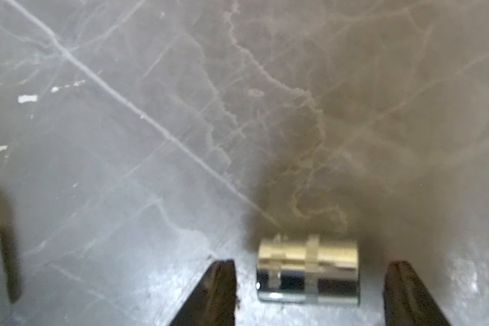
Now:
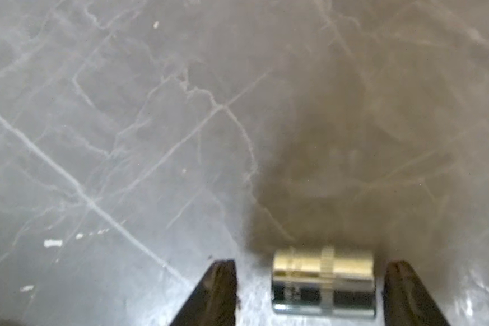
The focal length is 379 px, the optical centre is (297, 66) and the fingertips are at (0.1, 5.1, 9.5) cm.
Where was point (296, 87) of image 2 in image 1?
out of view
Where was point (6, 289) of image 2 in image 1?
out of view
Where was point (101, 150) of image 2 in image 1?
out of view
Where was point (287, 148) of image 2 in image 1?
out of view
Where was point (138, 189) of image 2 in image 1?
[115, 35]
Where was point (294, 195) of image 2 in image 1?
[276, 33]
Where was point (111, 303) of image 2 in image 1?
[88, 160]
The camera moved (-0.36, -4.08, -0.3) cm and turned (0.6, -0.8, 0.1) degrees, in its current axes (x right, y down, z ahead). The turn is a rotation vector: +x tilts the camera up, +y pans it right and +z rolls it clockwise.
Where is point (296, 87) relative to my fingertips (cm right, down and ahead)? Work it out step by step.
In image 1: out of view, so can't triangulate
Estimated depth ≈ 10.3 cm
Right of the camera = (x − centre x) × depth ÷ focal length = (296 − 297) × 10.3 ÷ 379 = 0.0 cm
Down from the camera = (y − centre y) × depth ÷ focal length = (87 − 66) × 10.3 ÷ 379 = 0.6 cm
From the fingertips = (right, down, depth) − fingertips = (0.0, 0.6, 10.3) − (0.1, 5.1, 9.5) = (-0.1, -4.5, 0.8) cm
Would the fingertips close on that exact spot? no
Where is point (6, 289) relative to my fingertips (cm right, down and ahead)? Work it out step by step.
In image 1: out of view, so can't triangulate
Estimated depth ≈ 12.0 cm
Right of the camera ≈ -9.3 cm
Down from the camera ≈ 6.6 cm
From the fingertips = (right, down, depth) − fingertips = (-9.3, 6.6, 12.0) − (0.1, 5.1, 9.5) = (-9.4, 1.5, 2.5) cm
Would the fingertips close on that exact spot? no
